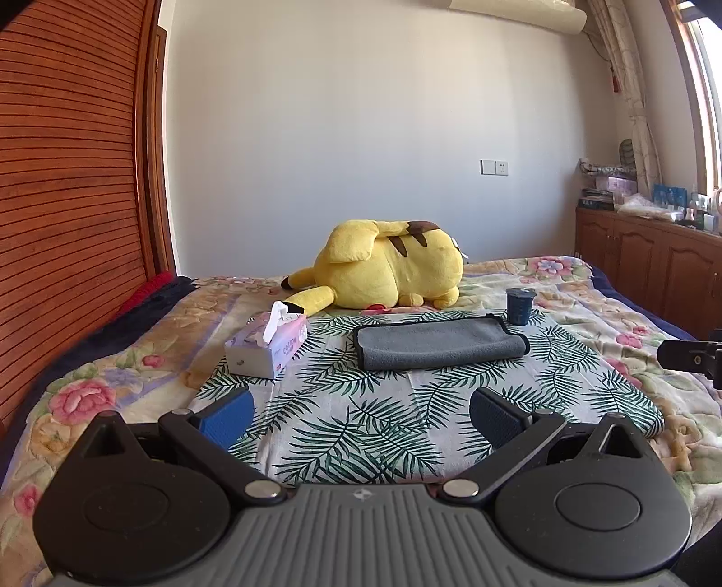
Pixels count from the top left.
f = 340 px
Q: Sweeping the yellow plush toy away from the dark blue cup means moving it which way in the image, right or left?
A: Left
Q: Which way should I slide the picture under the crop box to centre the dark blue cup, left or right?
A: Left
